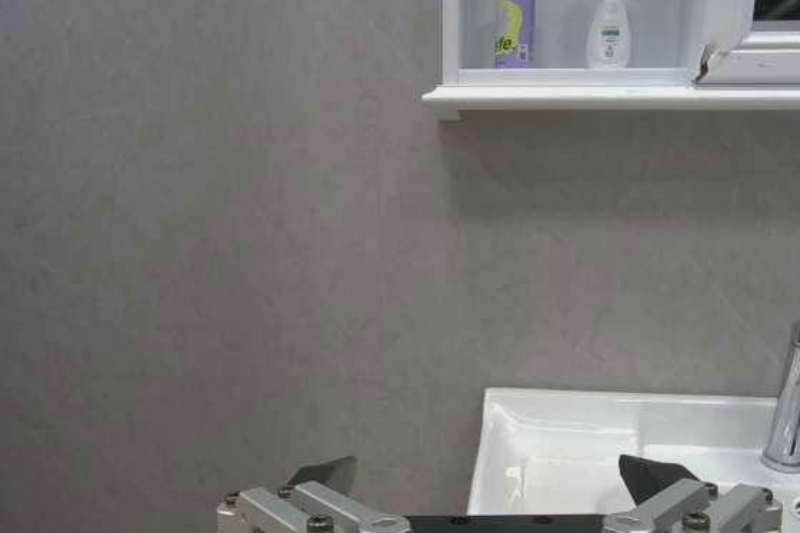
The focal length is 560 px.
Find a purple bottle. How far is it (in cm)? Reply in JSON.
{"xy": [516, 29], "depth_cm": 62.5}
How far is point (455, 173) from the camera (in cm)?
75.2
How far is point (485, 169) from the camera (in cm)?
74.6
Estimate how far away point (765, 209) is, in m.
0.724
